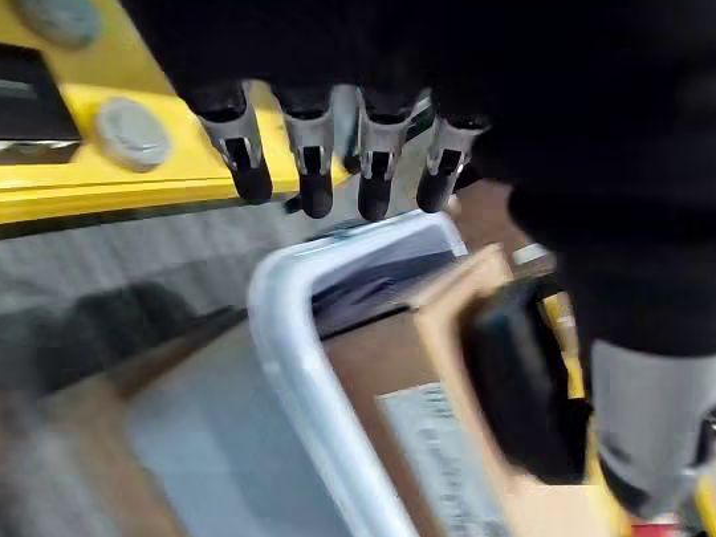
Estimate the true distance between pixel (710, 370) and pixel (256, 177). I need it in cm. 15.0 cm
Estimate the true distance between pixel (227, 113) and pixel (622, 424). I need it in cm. 15.6 cm
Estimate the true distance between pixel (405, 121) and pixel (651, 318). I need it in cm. 10.0 cm
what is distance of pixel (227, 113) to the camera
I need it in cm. 11.4 cm
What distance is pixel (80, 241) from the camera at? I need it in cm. 68.0 cm
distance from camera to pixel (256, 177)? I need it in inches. 6.2 in
